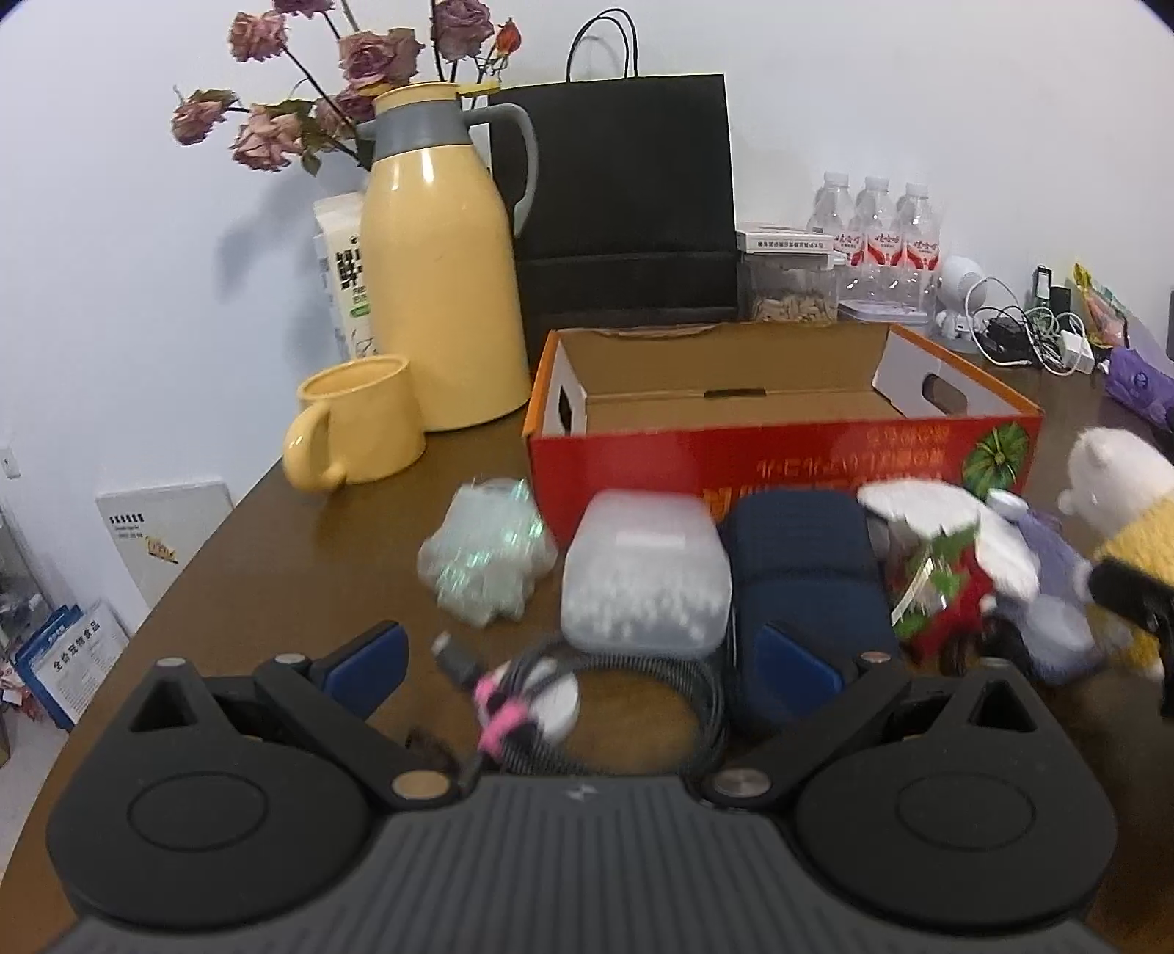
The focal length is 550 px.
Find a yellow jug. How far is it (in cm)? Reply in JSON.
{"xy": [434, 233], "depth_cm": 39.6}
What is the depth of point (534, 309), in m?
0.57
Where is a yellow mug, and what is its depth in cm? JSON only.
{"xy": [356, 428], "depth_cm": 38.3}
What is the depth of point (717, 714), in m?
0.18
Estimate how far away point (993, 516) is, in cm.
24.9
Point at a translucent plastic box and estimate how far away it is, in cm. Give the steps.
Pixel: (646, 571)
Endpoints: (564, 568), (730, 579)
Size in the image = sqrt((730 - 564)**2 + (579 - 568)**2) = 166 px
True size ~ 6.5 cm
Distance = focal length * true size / size in the image = 550 * 6.5 / 166 = 21.5 cm
